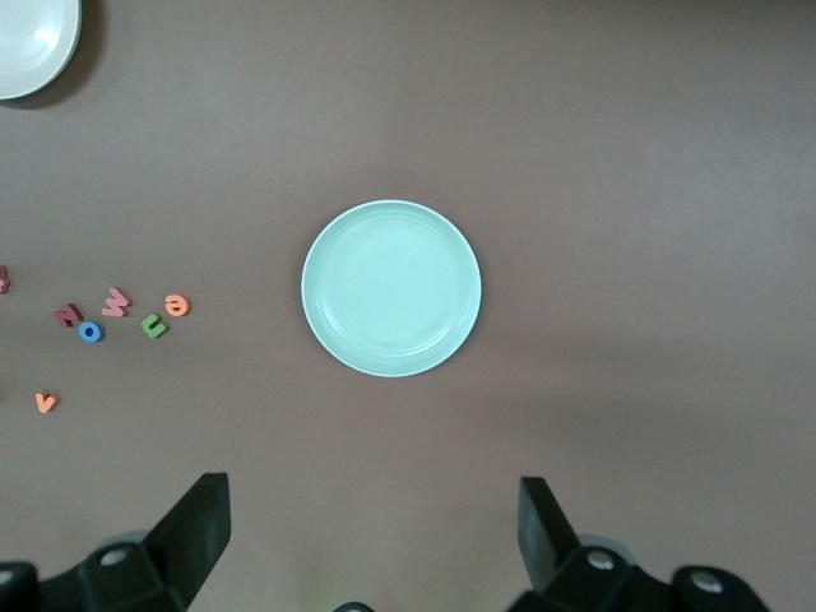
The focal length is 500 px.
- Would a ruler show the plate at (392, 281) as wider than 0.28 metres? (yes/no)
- No
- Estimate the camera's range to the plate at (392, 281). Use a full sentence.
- The distance from the camera to the plate at (392, 281) is 56.4 centimetres.
